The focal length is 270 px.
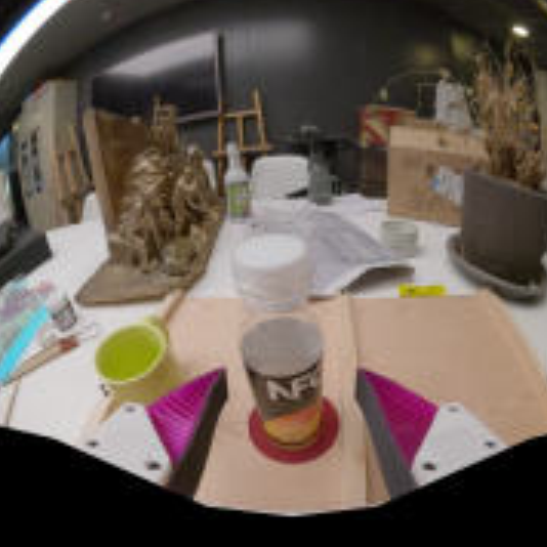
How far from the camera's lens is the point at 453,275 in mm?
435

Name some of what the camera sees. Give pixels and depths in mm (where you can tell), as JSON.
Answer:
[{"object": "clear bottle", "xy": [281, 354]}, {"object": "dark open case", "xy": [4, 265]}, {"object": "round red coaster", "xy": [296, 453], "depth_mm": 206}, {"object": "cardboard box", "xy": [431, 170], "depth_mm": 601}, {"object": "light wooden board", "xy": [471, 354], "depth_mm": 267}, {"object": "yellow-green cup", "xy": [133, 354], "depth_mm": 250}]

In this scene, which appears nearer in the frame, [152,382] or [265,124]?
[152,382]

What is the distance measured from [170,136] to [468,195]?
0.697 m

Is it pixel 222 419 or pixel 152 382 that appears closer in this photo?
pixel 152 382

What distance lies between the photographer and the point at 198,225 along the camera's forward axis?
2.073ft

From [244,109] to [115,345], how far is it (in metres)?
2.351

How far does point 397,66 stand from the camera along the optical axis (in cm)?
166.9

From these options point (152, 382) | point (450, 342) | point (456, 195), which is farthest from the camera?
point (456, 195)

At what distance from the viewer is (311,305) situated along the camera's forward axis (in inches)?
15.92

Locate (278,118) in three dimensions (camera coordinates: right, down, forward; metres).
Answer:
(0.018, -1.343, 2.052)

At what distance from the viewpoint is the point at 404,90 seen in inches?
70.32

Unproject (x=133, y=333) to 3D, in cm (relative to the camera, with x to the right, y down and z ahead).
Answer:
(-14.3, 6.0, 24.2)

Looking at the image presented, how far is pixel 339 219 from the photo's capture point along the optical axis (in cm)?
67.4

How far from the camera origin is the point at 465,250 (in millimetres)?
434

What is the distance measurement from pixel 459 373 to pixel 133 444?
33.0 cm

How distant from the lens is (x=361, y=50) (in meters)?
1.649

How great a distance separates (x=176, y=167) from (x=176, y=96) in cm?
201.1
